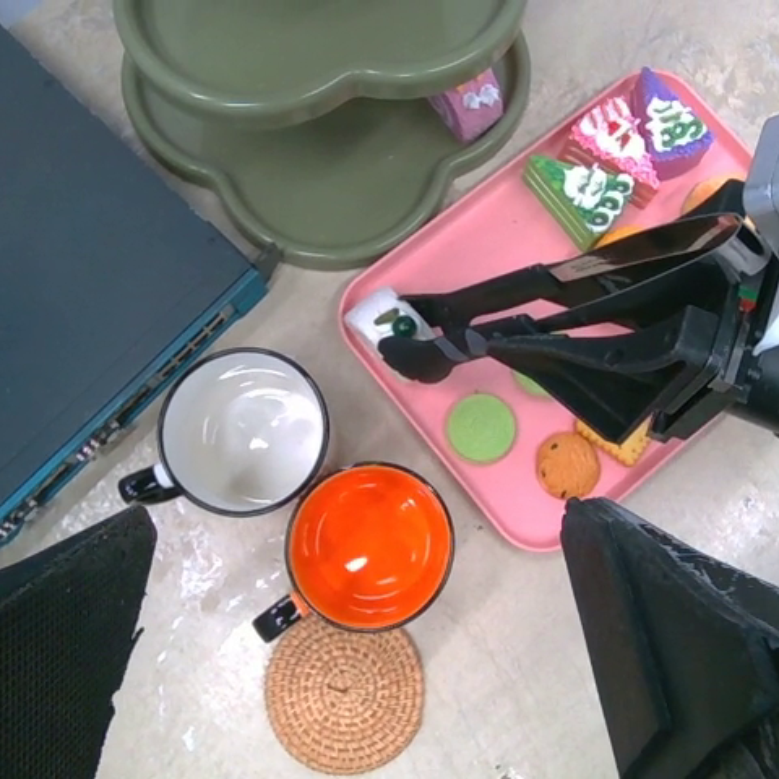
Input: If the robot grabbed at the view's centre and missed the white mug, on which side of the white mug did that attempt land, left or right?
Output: Right
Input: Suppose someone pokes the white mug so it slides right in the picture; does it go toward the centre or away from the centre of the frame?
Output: Toward the centre
